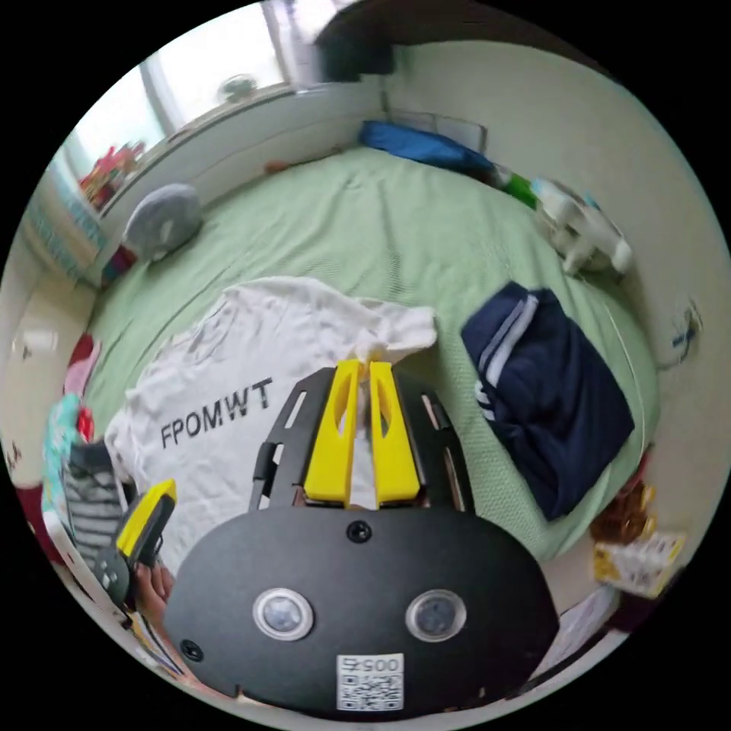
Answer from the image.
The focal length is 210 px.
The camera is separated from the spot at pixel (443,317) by 32 cm.
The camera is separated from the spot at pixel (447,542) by 4 cm.
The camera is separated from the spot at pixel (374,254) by 38 cm.
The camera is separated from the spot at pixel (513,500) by 22 cm.
